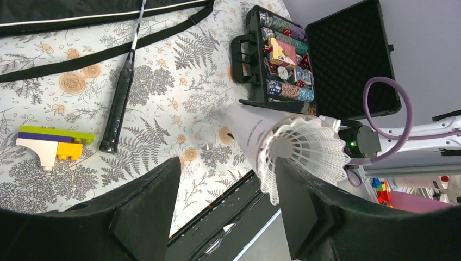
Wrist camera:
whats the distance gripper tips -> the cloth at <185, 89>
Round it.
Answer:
roughly 41 centimetres
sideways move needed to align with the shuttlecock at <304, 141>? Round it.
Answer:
Looks like 6 centimetres right.
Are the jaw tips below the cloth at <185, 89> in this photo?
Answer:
Yes.
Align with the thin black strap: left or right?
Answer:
My answer: left.
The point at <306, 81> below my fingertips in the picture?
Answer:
No.
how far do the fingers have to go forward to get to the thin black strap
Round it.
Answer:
It's 24 centimetres.
